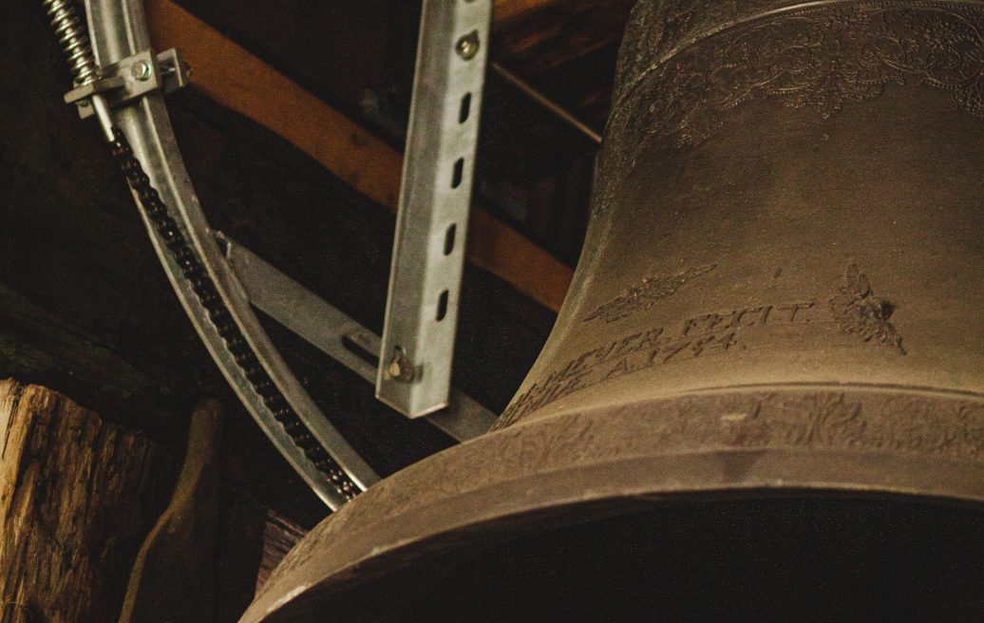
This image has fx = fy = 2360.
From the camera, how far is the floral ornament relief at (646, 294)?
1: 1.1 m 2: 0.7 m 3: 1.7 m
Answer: 3
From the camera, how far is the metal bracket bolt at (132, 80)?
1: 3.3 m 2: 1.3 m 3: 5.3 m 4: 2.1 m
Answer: 4
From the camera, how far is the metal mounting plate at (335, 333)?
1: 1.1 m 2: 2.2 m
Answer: 2
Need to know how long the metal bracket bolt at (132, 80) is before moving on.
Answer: 0.1 m
